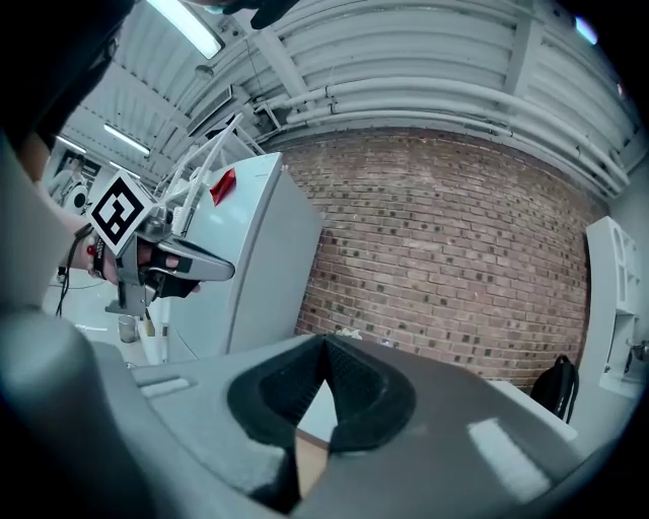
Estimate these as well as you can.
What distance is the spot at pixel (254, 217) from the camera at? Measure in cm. 48.2
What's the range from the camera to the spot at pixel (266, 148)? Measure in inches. 64.9
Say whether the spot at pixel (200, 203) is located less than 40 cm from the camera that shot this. no
